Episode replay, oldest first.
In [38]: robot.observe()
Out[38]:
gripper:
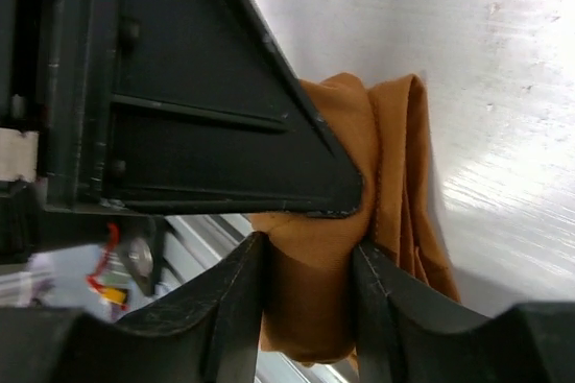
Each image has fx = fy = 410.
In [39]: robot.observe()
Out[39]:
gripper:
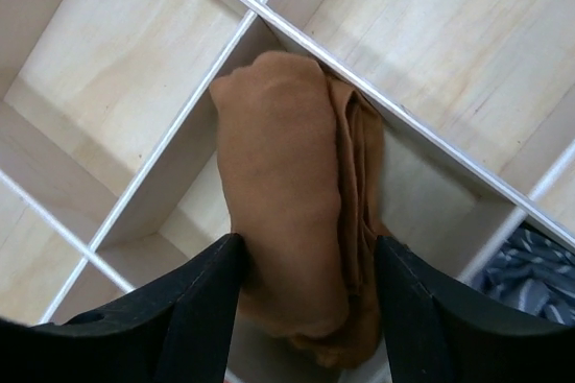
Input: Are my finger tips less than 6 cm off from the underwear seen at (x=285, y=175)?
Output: Yep.
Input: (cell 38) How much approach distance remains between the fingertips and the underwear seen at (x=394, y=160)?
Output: 0.9 cm.
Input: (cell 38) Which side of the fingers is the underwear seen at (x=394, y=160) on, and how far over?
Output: Right: 3.0 cm.
